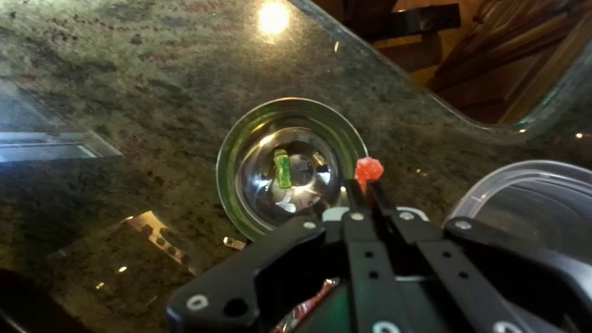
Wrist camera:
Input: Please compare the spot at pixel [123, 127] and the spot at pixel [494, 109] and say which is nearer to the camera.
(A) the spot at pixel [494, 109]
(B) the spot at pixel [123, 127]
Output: (B) the spot at pixel [123, 127]
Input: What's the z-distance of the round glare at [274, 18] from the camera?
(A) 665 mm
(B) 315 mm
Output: (B) 315 mm
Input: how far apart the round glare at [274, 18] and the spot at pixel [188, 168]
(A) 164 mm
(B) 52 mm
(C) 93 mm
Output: (A) 164 mm
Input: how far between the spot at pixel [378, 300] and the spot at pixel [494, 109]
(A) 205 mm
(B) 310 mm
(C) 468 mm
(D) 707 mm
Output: (C) 468 mm
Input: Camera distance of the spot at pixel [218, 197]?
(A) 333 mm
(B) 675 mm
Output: (A) 333 mm
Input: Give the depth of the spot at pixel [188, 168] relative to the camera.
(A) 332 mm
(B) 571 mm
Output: (A) 332 mm
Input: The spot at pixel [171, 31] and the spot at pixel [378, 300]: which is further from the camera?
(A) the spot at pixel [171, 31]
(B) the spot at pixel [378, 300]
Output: (A) the spot at pixel [171, 31]
